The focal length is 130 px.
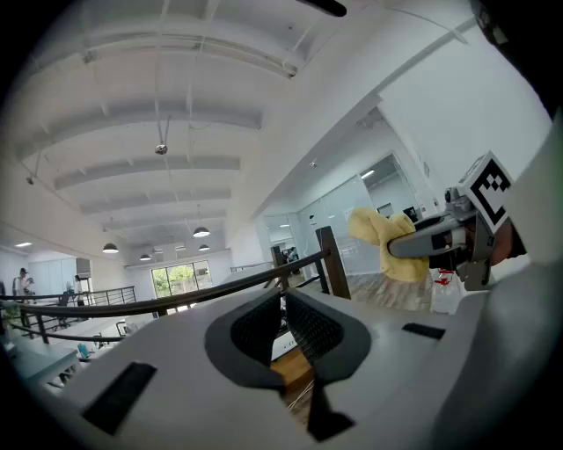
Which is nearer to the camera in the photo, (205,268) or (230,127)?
(230,127)

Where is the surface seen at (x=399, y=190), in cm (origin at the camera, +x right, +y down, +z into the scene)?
(494.4, -143.3, 442.9)

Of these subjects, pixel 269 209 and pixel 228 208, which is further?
pixel 228 208

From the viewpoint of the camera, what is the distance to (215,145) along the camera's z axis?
2644 millimetres

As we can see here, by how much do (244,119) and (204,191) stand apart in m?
2.877

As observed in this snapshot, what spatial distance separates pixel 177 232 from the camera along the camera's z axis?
525.9 cm

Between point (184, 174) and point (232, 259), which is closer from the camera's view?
point (184, 174)

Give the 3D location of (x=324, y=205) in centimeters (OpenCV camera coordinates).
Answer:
(120.9, -55.0, 371.8)

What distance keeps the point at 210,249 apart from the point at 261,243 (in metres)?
3.784

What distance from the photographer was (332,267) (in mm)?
1455

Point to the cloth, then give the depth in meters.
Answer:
(385, 239), 0.168 meters

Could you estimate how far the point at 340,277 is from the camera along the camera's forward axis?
4.670ft

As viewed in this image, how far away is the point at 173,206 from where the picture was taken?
3747mm

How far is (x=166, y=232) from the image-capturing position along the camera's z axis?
493.9 centimetres

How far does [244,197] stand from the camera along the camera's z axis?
3.429 meters

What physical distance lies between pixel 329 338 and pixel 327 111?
5.697ft

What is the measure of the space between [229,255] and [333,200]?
18.037 feet

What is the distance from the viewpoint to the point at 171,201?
11.452 feet
